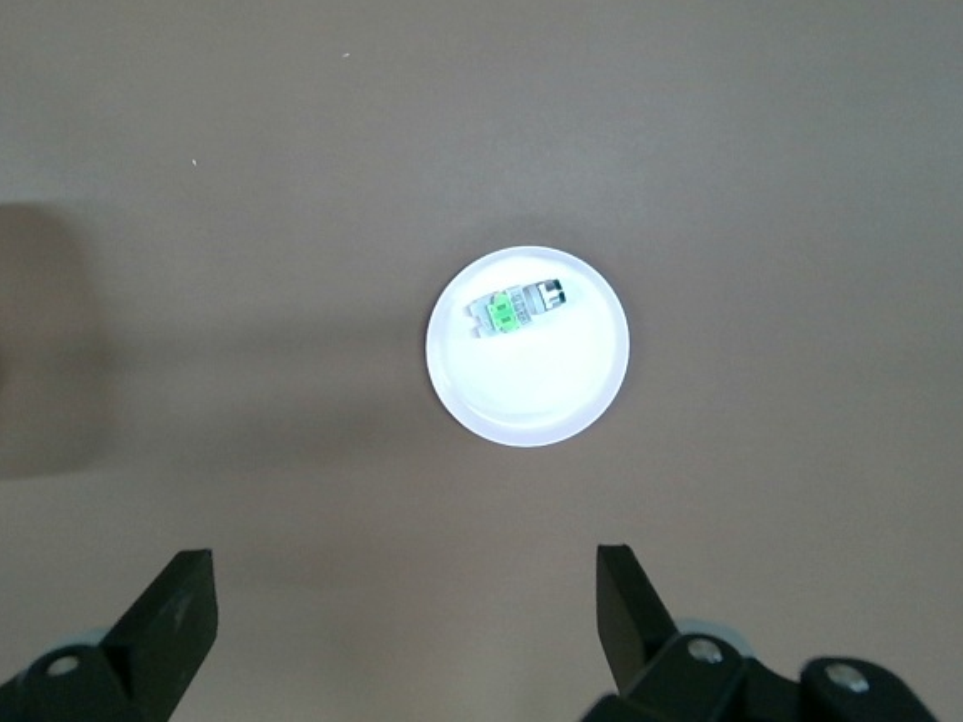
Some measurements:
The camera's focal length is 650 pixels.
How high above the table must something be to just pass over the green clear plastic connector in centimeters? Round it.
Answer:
3 centimetres
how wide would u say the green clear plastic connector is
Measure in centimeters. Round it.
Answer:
4 centimetres
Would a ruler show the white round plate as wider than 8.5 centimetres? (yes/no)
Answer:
Yes
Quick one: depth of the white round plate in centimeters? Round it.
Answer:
61 centimetres
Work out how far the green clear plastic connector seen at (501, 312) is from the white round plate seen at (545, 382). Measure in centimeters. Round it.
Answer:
9 centimetres
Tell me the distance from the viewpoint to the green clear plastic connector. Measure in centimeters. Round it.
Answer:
57 centimetres
